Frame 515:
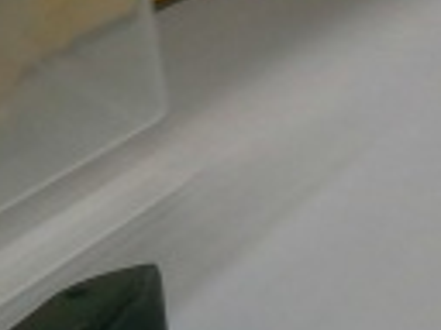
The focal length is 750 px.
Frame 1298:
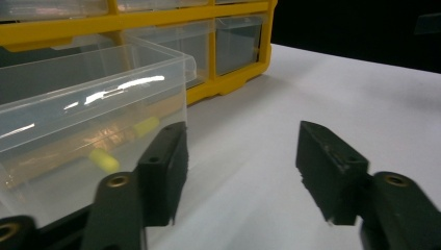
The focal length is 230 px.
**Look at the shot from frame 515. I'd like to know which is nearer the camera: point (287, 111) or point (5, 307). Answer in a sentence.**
It looks like point (5, 307) is nearer.

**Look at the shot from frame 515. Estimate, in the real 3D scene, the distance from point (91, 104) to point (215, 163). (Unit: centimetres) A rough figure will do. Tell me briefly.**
Roughly 5 centimeters in a straight line.

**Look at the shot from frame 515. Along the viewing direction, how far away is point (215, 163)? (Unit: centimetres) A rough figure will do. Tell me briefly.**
24 centimeters.

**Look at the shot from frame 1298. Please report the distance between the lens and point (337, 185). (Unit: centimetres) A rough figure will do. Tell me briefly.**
Around 7 centimeters.

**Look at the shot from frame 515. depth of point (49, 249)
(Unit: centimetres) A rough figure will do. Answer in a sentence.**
Its depth is about 22 centimeters.

